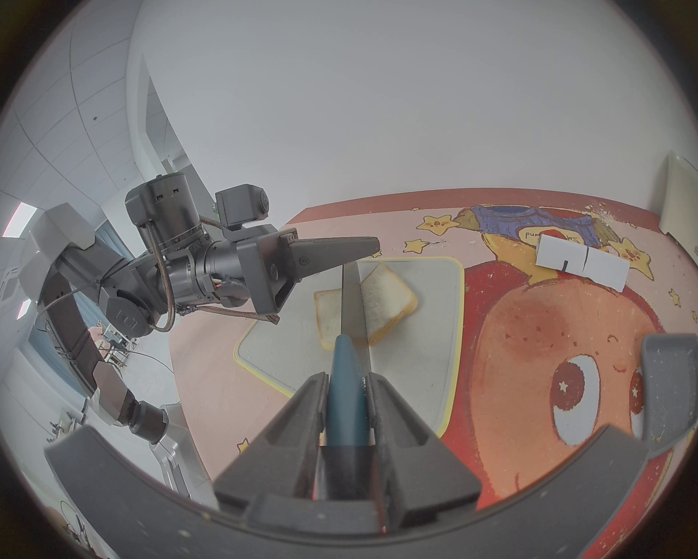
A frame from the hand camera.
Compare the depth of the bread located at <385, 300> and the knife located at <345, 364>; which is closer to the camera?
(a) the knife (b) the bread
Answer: a
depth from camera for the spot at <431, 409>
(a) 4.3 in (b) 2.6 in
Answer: a
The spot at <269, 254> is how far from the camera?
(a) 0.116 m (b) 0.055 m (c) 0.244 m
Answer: a
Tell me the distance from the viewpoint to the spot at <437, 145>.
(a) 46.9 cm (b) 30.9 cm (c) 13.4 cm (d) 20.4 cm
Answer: b
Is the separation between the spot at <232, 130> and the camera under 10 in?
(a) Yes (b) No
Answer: b
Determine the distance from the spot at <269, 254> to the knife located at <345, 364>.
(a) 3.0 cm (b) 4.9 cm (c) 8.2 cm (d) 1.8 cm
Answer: c
